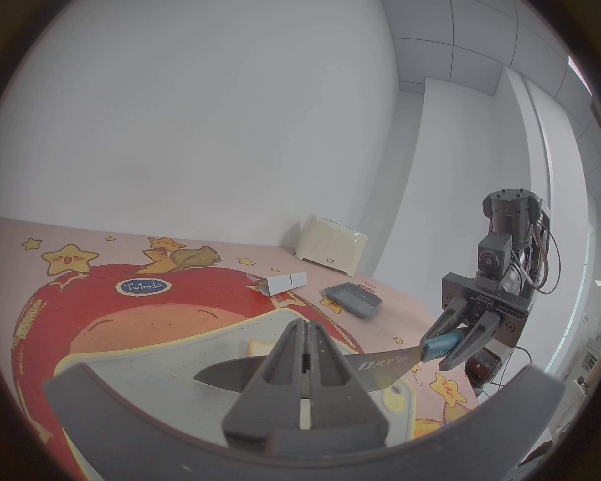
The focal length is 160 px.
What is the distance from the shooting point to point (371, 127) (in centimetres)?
96.8

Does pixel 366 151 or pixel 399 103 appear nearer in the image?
pixel 366 151

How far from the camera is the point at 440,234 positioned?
1.091 m

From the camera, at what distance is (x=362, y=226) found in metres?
1.464

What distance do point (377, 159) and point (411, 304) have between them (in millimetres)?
1276

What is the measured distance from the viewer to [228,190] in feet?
1.235

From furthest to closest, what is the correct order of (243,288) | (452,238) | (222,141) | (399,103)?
(399,103), (452,238), (222,141), (243,288)

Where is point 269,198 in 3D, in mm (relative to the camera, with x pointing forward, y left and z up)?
(503, 109, 131)

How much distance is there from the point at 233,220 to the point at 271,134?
0.263m

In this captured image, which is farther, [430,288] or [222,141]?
[430,288]

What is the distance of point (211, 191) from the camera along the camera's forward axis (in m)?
0.340

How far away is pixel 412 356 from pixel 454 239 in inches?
58.85

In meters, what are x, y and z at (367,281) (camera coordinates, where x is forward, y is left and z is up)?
(0.611, -0.253, -0.162)

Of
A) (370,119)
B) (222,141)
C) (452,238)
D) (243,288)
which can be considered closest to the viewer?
(243,288)

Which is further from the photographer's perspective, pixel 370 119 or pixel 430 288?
pixel 430 288

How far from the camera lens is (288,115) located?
1.389 ft

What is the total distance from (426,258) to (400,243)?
251 millimetres

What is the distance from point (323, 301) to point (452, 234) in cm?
139.1

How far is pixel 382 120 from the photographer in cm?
112.2

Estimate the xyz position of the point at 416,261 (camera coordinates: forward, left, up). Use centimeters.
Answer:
(118.1, -92.5, -17.3)

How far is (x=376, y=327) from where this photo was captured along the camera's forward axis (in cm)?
26.5

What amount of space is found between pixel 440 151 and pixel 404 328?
5.367ft

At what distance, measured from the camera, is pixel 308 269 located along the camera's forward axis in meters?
0.486
